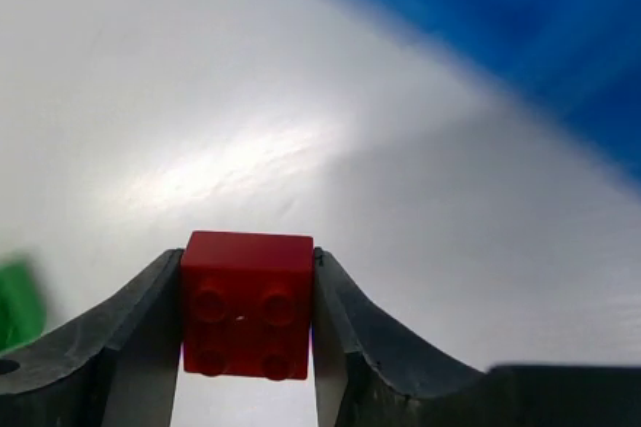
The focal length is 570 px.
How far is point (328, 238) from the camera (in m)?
0.277
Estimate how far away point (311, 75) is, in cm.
26.7
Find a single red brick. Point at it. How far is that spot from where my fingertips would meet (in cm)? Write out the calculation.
Where the fingertips would meet: pixel (246, 266), depth ≈ 14.9 cm
Single red brick: pixel (246, 308), depth ≈ 13.3 cm
Forward = object depth - fingertip depth = 13.3 - 14.9 = -1.6 cm
Right of the fingertips ≈ 0.1 cm
Down from the fingertips ≈ 0.8 cm
Straight-line distance = sqrt(forward^2 + right^2 + down^2) = sqrt((-1.6)^2 + 0.1^2 + 0.8^2) = 1.8 cm
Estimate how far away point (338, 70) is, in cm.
26.4
